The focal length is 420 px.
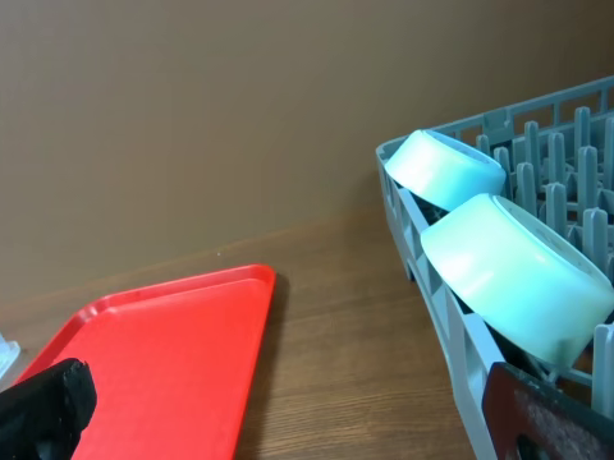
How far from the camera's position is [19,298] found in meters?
0.704

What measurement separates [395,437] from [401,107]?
0.422m

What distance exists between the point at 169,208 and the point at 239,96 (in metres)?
0.205

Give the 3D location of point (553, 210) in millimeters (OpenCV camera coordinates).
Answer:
(196, -16, 340)

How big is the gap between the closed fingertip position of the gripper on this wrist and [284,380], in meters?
0.284

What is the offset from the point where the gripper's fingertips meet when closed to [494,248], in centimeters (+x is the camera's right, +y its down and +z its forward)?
(10.8, -2.4, 13.9)

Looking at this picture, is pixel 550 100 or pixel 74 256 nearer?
pixel 550 100

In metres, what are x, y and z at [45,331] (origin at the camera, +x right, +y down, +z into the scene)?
(-0.377, 0.147, 0.574)

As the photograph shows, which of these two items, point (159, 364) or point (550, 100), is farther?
point (550, 100)

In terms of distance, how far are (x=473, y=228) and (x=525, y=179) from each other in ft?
0.569

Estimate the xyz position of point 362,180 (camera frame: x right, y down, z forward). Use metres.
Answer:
(0.080, -0.072, 0.612)

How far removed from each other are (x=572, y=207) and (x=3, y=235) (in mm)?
798

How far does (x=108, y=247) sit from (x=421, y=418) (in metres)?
0.556

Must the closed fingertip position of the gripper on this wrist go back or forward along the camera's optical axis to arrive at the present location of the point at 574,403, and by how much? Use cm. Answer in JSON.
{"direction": "back", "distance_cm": 2.0}

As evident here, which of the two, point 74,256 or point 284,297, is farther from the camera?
point 74,256

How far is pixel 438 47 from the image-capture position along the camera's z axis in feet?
1.753

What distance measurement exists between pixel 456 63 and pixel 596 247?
0.338 metres

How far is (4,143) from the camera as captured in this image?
58.4 cm

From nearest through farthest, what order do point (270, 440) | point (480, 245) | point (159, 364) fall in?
1. point (480, 245)
2. point (270, 440)
3. point (159, 364)

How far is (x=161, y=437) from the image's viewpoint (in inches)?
13.36

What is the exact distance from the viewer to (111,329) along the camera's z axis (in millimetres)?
522

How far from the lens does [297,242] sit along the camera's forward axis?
0.590m

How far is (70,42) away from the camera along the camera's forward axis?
527 millimetres

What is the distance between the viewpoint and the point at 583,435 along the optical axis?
0.218ft

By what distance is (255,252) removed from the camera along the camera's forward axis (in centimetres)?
60.1

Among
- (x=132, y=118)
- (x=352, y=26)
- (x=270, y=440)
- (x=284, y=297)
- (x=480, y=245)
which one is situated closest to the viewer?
(x=480, y=245)

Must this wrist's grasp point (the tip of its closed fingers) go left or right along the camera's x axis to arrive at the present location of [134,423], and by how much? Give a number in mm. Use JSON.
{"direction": "left", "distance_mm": 149}
